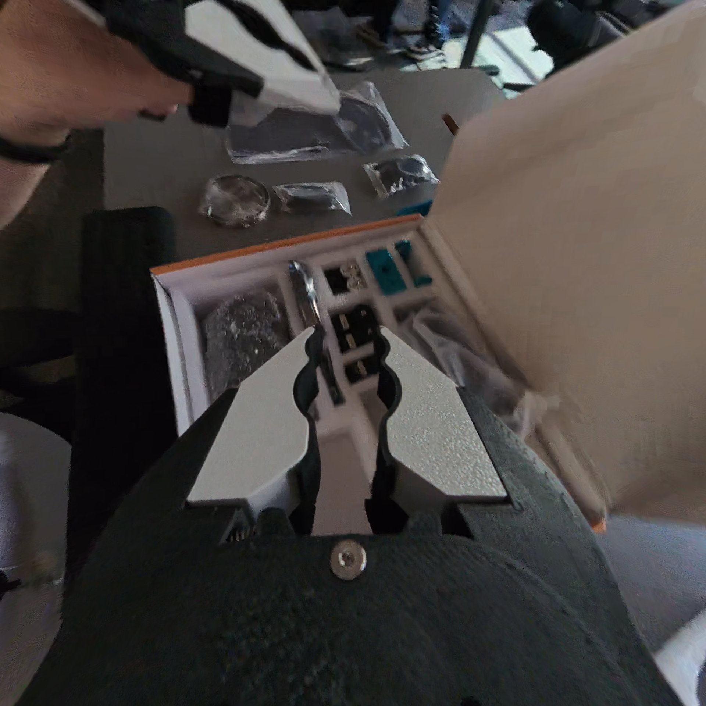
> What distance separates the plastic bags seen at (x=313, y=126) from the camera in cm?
51.4 centimetres
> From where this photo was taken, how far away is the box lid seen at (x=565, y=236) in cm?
29.4 centimetres
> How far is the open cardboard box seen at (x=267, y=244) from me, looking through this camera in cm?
29.8 centimetres
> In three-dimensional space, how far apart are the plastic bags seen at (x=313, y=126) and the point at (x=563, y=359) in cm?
53.6 centimetres
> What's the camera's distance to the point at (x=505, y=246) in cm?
30.8 centimetres
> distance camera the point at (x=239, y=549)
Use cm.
5.1 centimetres
